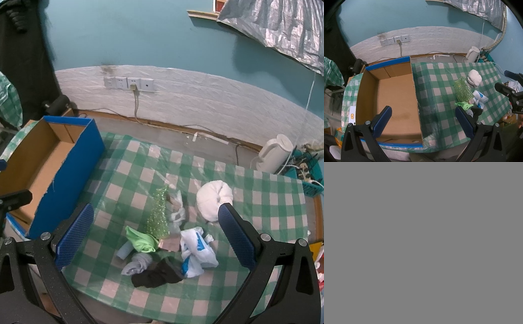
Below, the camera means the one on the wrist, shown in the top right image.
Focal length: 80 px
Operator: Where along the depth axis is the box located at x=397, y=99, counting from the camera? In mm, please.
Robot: It's about 314 mm away.
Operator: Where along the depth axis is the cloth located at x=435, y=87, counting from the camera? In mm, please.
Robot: It's about 325 mm away.
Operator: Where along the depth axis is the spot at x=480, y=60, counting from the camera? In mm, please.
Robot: It's about 793 mm away.
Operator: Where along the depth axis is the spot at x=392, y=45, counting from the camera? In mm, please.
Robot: It's about 746 mm away.
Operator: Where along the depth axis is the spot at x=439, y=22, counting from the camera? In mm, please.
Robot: It's about 562 mm away.
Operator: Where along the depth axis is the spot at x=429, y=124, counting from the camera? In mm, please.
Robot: It's about 256 mm away.
